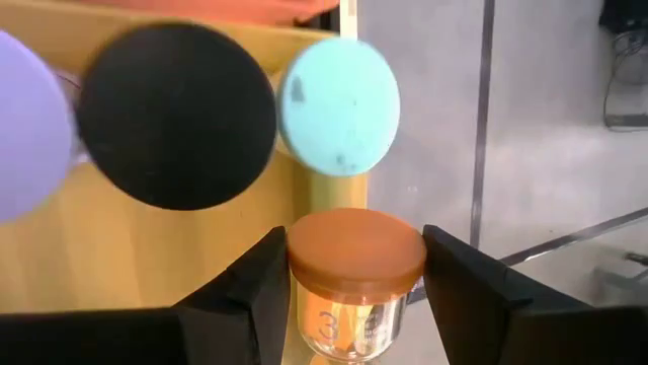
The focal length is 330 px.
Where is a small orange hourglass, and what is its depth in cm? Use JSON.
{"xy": [356, 248], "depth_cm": 9.2}
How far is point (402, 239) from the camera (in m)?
0.097
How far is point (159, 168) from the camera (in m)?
0.077
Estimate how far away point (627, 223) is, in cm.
266.4
